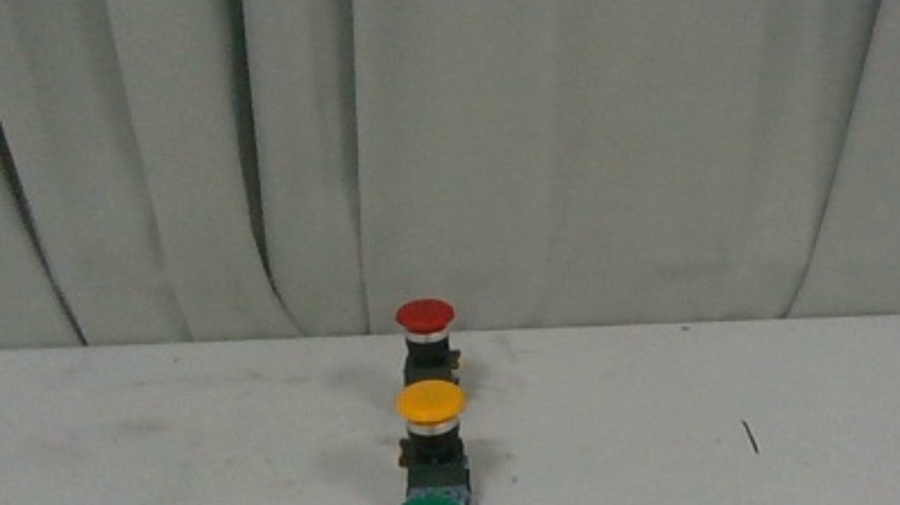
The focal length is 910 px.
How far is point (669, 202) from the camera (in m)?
0.650
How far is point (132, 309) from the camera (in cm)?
69.9
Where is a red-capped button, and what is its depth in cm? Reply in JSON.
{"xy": [425, 315], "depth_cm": 58.3}
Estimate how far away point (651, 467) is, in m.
0.565
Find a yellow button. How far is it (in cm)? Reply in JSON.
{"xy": [429, 401], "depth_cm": 48.9}
